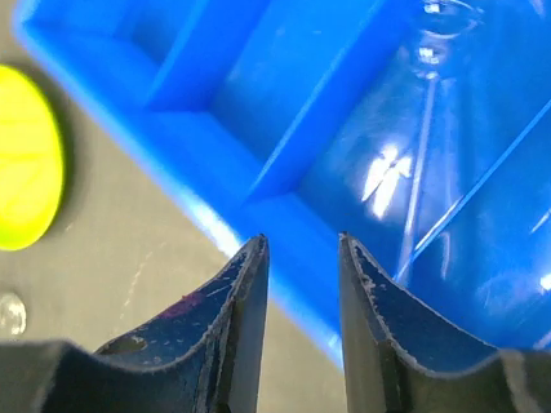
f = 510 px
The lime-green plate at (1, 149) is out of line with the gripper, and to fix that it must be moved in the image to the right.
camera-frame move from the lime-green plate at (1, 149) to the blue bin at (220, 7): 0.216 meters right, 0.068 meters up and 0.154 meters back
